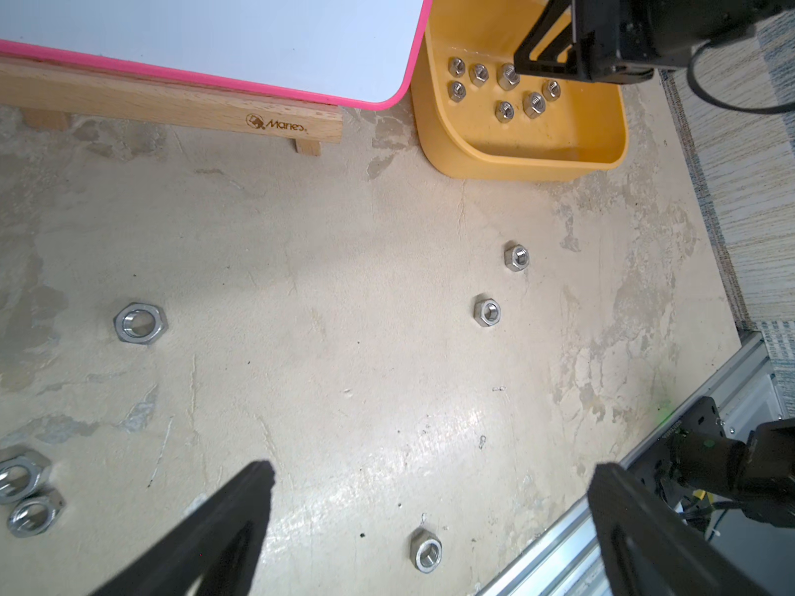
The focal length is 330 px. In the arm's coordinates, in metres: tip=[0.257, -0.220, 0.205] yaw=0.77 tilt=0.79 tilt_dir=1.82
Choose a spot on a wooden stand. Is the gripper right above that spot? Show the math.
Wooden stand: at (181, 111)
Going straight down, the gripper lands at: (329, 403)
Offset right in the image ≈ -0.103 m
Offset up in the image ≈ 0.165 m
Image right, in the arm's axes = (cos(yaw), sin(yaw)) = (cos(0.77), sin(0.77)) = (0.718, 0.696)
Image up, in the arm's axes = (-sin(yaw), cos(yaw)) = (-0.696, 0.718)
Move = offset right * image right + offset up * image up = -0.103 * (0.718, 0.696) + 0.165 * (-0.696, 0.718) = (-0.189, 0.047) m
New position = tip + move = (0.257, -0.220) + (-0.189, 0.047) = (0.068, -0.173) m
Distance to move = sqrt((-0.189)^2 + 0.047^2) = 0.195 m
Lined up (within 0.02 m)? 0.195 >= 0.02, so no
